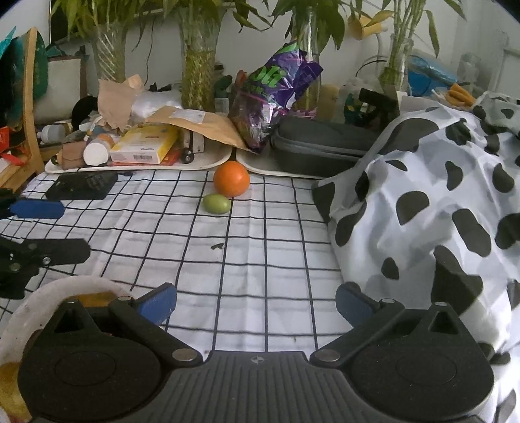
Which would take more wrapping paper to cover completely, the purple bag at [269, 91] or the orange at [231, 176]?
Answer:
the purple bag
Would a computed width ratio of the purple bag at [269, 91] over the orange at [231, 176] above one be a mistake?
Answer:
no
